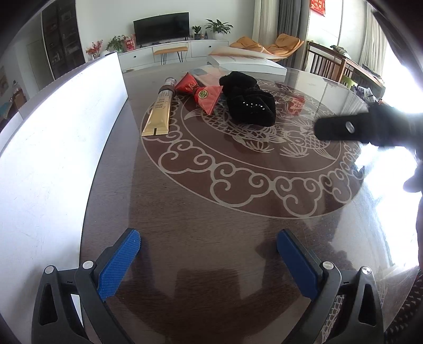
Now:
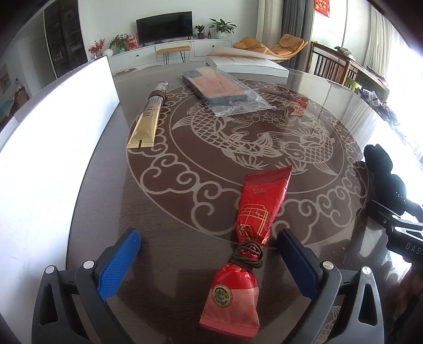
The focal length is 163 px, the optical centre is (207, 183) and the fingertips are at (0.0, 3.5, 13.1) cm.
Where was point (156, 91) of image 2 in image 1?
[166, 86]
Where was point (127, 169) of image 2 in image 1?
[144, 153]
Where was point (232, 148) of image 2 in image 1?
[241, 135]
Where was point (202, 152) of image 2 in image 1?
[215, 138]
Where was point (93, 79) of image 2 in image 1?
[103, 74]
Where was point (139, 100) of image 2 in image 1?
[146, 95]
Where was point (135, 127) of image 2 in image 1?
[148, 118]
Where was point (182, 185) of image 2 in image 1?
[199, 165]
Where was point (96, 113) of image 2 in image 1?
[107, 106]
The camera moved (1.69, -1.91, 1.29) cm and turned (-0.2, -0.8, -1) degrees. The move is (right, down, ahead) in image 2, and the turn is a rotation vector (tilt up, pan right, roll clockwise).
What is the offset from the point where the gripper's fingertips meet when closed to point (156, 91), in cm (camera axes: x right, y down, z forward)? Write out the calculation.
Match in image 1: (166, 86)
Lens distortion: too large to triangulate
Depth ≈ 20.6 cm
Right of the camera ≈ -7.5 cm
Down from the camera ≈ -13.6 cm
From the fingertips = (right, down, depth) − fingertips = (-7.5, -13.6, 20.6) − (0.0, 3.5, 13.1) = (-7.5, -17.1, 7.5) cm
Is that point where the fingertips would close? no
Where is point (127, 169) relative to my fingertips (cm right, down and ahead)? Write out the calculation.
Match in image 1: (144, 153)
Lens distortion: too large to triangulate
Depth ≈ 15.2 cm
Right of the camera ≈ -8.1 cm
Down from the camera ≈ -1.4 cm
From the fingertips = (right, down, depth) − fingertips = (-8.1, -1.4, 15.2) − (0.0, 3.5, 13.1) = (-8.1, -4.9, 2.1) cm
Is that point where the fingertips would close? no
